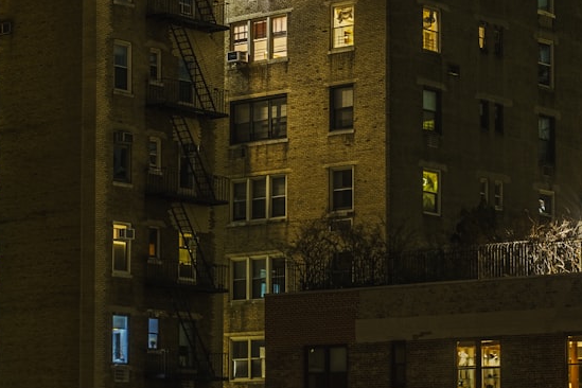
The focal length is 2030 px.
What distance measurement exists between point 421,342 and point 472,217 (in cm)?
1565

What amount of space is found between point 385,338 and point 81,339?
17.8 metres

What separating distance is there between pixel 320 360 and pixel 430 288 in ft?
15.9

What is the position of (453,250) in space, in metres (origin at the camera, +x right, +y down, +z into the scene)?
(5.30, 1.85, 66.51)

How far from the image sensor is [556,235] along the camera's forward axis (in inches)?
2678

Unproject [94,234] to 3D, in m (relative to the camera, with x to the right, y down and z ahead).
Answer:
(-7.69, 1.60, 79.74)

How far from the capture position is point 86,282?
7939 centimetres

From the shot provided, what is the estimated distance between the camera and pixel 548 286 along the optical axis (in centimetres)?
6153

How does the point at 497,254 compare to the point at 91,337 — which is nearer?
the point at 497,254

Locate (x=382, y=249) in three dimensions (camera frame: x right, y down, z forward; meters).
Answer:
(3.45, 2.11, 77.12)

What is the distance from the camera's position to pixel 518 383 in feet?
204

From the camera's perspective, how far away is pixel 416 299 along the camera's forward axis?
64.3 meters

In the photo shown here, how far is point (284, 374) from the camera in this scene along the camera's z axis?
67033 mm

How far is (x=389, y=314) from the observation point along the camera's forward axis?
64834 millimetres

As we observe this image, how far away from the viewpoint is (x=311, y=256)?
2878 inches

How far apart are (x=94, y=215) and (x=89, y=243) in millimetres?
1103

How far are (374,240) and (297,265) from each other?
122 inches

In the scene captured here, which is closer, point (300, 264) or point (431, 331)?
point (431, 331)

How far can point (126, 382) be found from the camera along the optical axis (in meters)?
79.8

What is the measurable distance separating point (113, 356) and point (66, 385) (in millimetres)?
2212

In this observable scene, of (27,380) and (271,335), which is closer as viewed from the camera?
(271,335)
